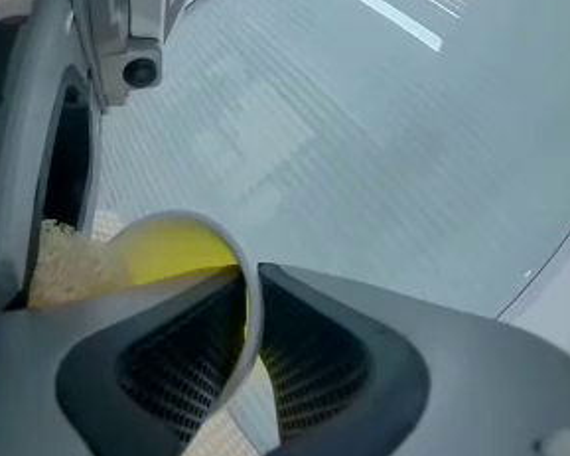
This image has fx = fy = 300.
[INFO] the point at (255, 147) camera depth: 53.3 centimeters
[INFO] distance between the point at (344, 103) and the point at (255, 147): 18.3 centimeters
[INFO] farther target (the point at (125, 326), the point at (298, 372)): the point at (298, 372)
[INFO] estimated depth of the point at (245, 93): 53.6 centimeters
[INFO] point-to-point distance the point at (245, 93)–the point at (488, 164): 46.8 centimeters
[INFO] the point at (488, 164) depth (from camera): 45.9 centimeters
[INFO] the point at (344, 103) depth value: 49.6 centimeters
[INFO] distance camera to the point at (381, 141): 48.7 centimeters
